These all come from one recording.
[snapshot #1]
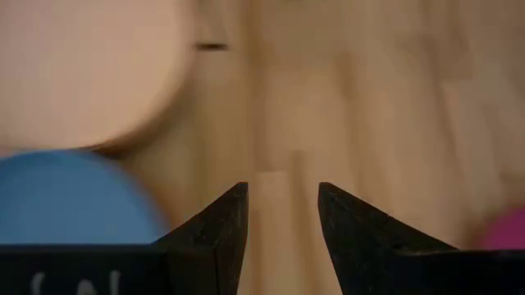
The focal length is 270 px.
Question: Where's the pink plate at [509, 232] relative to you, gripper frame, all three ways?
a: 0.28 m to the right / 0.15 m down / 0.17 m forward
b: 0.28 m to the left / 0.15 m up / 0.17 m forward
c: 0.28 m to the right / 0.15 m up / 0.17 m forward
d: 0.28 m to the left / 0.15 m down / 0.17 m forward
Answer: a

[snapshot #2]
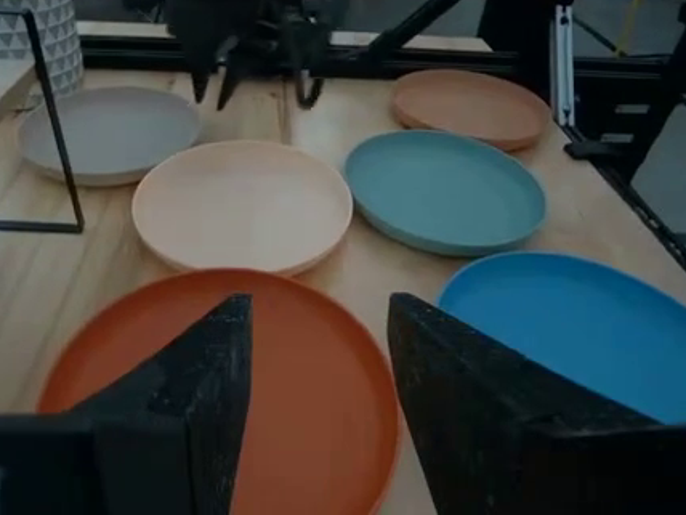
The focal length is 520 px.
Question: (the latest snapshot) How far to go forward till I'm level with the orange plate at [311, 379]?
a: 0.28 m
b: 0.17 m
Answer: b

